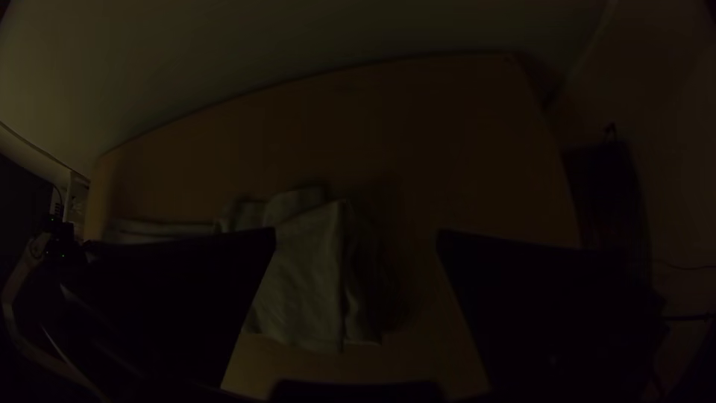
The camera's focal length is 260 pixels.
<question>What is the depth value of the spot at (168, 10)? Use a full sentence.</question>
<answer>Along the camera's viewing axis, the spot at (168, 10) is 0.245 m out.</answer>
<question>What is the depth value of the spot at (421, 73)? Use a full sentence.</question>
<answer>Along the camera's viewing axis, the spot at (421, 73) is 0.376 m out.</answer>
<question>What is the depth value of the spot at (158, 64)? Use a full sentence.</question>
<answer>Along the camera's viewing axis, the spot at (158, 64) is 0.332 m out.</answer>
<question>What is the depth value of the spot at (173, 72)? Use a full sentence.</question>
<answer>Along the camera's viewing axis, the spot at (173, 72) is 0.363 m out.</answer>
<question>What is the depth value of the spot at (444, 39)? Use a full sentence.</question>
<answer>Along the camera's viewing axis, the spot at (444, 39) is 0.383 m out.</answer>
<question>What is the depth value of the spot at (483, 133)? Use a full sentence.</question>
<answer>Along the camera's viewing axis, the spot at (483, 133) is 0.324 m out.</answer>
